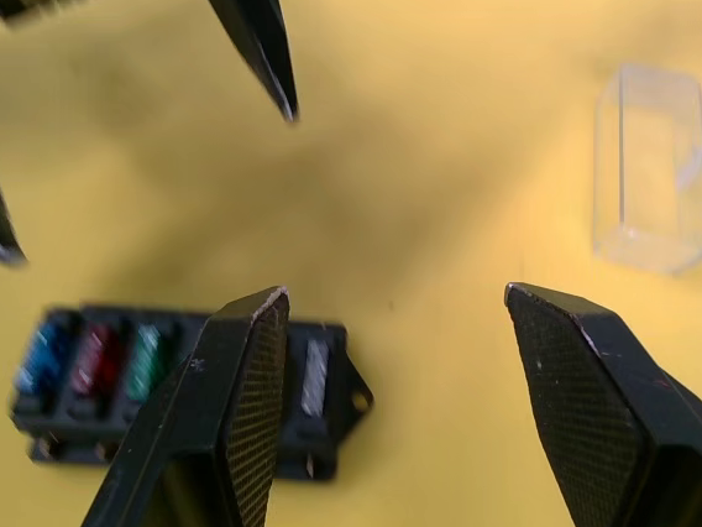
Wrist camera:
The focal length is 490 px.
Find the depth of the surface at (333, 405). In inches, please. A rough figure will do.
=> Depth: 5 inches.
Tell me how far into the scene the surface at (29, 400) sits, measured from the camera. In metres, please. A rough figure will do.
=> Maybe 0.14 metres.
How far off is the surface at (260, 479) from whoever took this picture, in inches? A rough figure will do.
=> 3 inches.
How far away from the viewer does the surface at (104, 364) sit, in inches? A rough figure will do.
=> Looks like 6 inches.
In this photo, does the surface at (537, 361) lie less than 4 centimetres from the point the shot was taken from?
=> nope
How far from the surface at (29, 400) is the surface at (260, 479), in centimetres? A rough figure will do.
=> Best guess: 10 centimetres.
